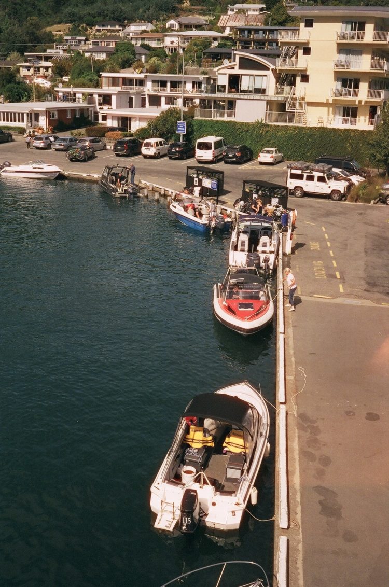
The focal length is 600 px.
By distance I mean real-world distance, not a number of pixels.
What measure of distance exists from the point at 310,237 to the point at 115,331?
1684 cm

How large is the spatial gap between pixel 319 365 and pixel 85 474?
29.0ft

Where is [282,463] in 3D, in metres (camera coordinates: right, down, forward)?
(2.22, 4.27, 15.06)

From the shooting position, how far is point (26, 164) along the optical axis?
2243 inches

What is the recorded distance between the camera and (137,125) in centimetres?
7181

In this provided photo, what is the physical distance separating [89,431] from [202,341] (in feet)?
24.8

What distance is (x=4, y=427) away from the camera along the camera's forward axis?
18484 mm

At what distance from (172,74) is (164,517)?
69240 mm

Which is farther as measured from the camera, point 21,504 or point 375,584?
point 21,504

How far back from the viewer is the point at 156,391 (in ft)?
67.7

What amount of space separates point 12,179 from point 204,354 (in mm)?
38542

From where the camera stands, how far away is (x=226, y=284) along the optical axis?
89.7 ft

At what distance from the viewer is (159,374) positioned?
21.7m

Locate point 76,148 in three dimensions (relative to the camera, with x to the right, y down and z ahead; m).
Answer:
(-11.82, -14.57, 60.16)

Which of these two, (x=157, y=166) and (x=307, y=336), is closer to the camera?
(x=307, y=336)

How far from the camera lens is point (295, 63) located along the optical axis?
6303 centimetres

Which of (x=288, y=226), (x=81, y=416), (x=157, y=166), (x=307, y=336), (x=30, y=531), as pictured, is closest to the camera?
(x=30, y=531)

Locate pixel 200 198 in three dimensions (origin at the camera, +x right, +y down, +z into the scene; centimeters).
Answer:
(48, -697, 4419)

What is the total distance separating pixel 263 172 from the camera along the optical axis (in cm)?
5538

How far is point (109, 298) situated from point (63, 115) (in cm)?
5233

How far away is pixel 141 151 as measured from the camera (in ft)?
200

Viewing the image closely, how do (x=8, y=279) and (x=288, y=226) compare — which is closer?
(x=8, y=279)

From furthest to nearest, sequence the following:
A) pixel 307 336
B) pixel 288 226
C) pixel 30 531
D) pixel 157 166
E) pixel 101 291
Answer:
pixel 157 166
pixel 288 226
pixel 101 291
pixel 307 336
pixel 30 531
